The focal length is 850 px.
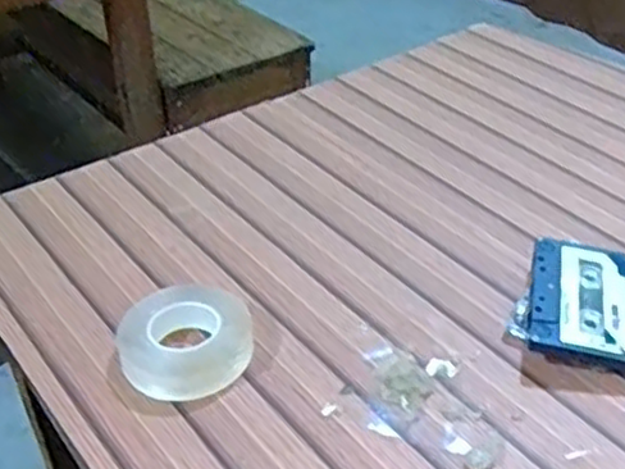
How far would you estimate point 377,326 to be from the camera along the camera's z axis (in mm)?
521

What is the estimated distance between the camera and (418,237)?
1.963 ft

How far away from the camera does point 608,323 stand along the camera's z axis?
490mm

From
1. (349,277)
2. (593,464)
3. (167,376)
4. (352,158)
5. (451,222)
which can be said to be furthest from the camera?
(352,158)

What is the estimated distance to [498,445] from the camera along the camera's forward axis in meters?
0.445

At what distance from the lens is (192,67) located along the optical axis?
4.865ft

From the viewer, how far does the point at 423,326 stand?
1.694ft

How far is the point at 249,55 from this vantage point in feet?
4.968

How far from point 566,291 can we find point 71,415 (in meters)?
0.298

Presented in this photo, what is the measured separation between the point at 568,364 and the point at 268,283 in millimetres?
195

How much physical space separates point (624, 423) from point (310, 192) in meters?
0.286

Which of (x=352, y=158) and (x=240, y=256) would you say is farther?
(x=352, y=158)

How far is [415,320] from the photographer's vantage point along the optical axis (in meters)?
0.521

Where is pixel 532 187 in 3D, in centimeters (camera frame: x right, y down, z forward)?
(16.9, -3.6, 64.8)

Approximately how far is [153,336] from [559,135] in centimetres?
39.1

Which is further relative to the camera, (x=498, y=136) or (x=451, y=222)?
(x=498, y=136)

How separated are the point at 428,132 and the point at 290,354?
0.282 m

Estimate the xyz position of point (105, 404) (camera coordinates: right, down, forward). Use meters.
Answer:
(-0.116, 0.095, 0.480)

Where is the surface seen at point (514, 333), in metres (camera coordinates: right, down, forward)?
(0.121, 0.060, 0.504)

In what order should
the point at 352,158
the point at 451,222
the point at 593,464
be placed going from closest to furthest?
the point at 593,464, the point at 451,222, the point at 352,158

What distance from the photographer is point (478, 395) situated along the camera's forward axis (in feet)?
1.554

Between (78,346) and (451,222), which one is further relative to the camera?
(451,222)

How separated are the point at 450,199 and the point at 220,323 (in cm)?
22.8
